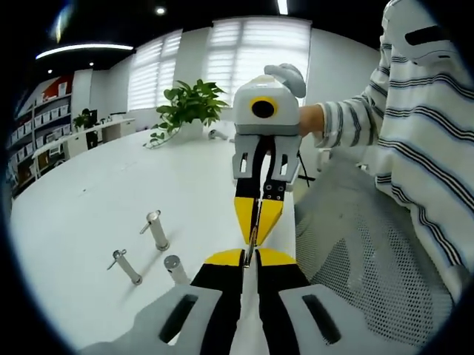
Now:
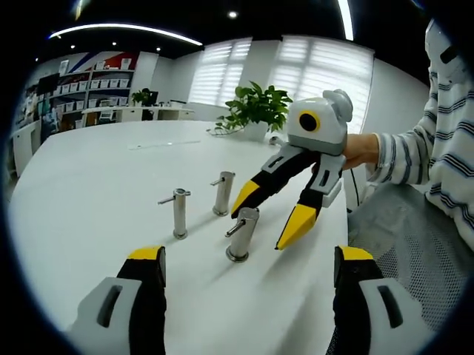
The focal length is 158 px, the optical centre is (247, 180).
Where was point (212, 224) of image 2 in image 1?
[158, 261]
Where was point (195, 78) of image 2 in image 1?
[131, 83]
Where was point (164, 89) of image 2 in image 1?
[103, 104]
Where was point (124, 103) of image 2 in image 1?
[68, 131]
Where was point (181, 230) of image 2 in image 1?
[135, 277]
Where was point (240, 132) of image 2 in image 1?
[176, 136]
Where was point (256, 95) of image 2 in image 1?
[185, 93]
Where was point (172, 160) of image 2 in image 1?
[114, 198]
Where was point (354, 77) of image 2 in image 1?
[291, 49]
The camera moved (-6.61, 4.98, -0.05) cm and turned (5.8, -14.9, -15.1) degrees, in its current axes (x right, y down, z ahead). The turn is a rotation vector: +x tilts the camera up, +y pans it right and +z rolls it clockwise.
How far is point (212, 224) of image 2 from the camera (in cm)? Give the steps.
In image 1: (158, 261)
Lens distortion: too large to triangulate
Depth ≈ 21.2 cm
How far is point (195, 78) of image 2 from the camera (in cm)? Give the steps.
In image 1: (131, 83)
Lens distortion: too large to triangulate
Depth ≈ 345.7 cm
